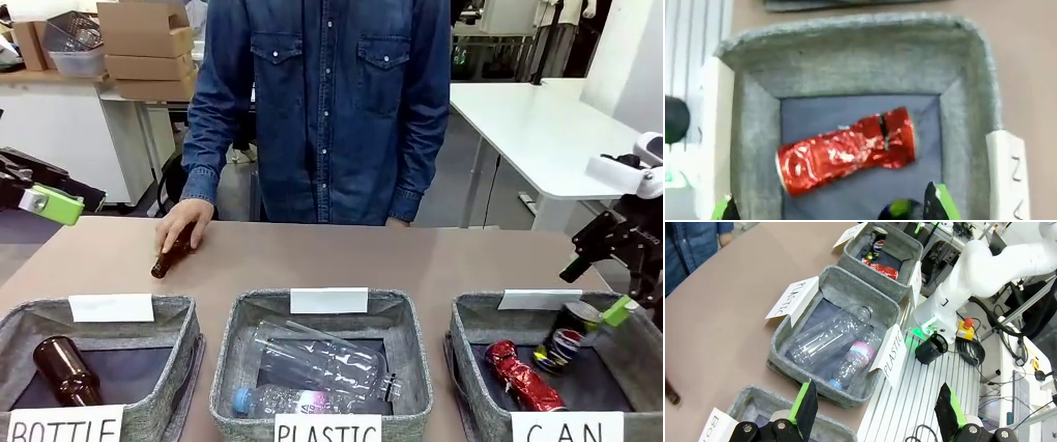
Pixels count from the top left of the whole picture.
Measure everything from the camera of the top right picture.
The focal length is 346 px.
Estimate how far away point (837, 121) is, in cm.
33.9
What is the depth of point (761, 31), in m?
0.263
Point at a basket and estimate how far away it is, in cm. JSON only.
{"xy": [844, 49], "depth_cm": 30.9}
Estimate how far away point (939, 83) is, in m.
0.315
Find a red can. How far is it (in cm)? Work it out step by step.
Position in the image: (844, 151)
Endpoints: (778, 171), (915, 133)
Size in pixels = sqrt((915 - 778)**2 + (171 - 133)**2) = 142 px
Real size ~ 12.4 cm
Distance from the camera = focal length * real size / size in pixels = 346 * 12.4 / 142 = 30.2 cm
